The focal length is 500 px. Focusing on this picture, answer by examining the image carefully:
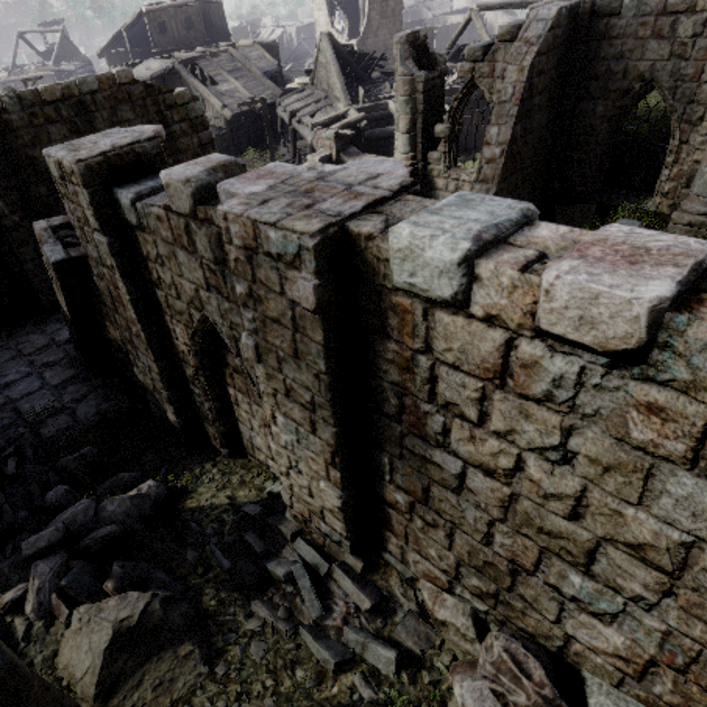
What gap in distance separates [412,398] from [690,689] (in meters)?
2.97

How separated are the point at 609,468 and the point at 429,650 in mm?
3542

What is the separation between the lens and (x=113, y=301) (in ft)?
27.6

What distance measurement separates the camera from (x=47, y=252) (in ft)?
31.0

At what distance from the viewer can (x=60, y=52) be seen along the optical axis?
51701 mm

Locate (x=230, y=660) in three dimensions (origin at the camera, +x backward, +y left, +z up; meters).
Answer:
(-5.65, 1.50, -3.73)

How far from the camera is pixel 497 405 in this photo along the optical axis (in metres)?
3.79

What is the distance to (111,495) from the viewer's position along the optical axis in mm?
8484

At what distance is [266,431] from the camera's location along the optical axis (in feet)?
26.2

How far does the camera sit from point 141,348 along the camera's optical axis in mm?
8607

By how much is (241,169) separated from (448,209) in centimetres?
297

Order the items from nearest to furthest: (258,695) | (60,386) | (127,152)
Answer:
1. (258,695)
2. (127,152)
3. (60,386)

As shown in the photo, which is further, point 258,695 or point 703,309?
point 258,695

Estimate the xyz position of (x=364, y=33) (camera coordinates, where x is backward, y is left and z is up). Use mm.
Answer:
(-48859, -690, 29196)

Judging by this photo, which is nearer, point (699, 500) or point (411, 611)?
point (699, 500)

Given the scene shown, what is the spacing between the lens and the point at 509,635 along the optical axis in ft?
16.1

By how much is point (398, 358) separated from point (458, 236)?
49.8 inches

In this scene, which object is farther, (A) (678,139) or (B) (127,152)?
(A) (678,139)

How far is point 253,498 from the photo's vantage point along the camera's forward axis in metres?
8.23

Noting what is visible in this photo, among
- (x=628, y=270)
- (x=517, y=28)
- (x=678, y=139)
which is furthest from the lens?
(x=517, y=28)

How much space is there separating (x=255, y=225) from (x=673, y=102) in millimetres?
14828

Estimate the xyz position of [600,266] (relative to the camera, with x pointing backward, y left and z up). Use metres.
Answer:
(-2.95, -1.34, 0.47)

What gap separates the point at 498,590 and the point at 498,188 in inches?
508
